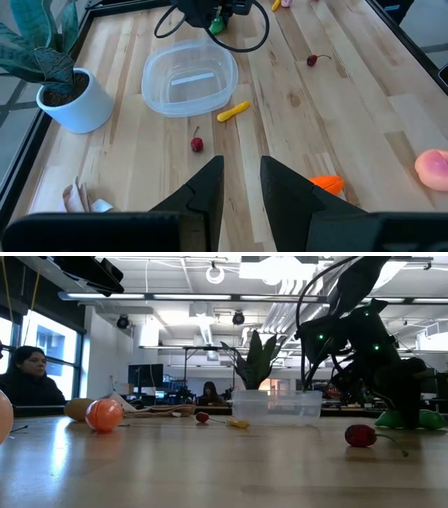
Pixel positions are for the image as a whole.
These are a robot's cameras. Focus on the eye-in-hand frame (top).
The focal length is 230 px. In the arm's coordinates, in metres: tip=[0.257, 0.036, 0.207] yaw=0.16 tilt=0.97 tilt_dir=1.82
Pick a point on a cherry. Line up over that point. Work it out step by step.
Cherry: pixel (197, 144)
Spot straight below the gripper: (254, 243)
Gap right in the image ≈ -0.082 m
Gap up in the image ≈ 0.144 m
Image right, in the arm's axes = (cos(yaw), sin(yaw)) = (cos(0.16), sin(0.16)) = (0.987, 0.159)
Image up, in the arm's axes = (-sin(yaw), cos(yaw)) = (-0.159, 0.987)
Move = gap right * image right + gap up * image up = -0.082 * (0.987, 0.159) + 0.144 * (-0.159, 0.987) = (-0.104, 0.129) m
Goal = tip + move = (0.257, 0.036) + (-0.104, 0.129) = (0.153, 0.165) m
Length of the move = sqrt((-0.104)^2 + 0.129^2) = 0.166 m
Lined up to begin with (within 0.02 m)? 0.166 >= 0.02, so no
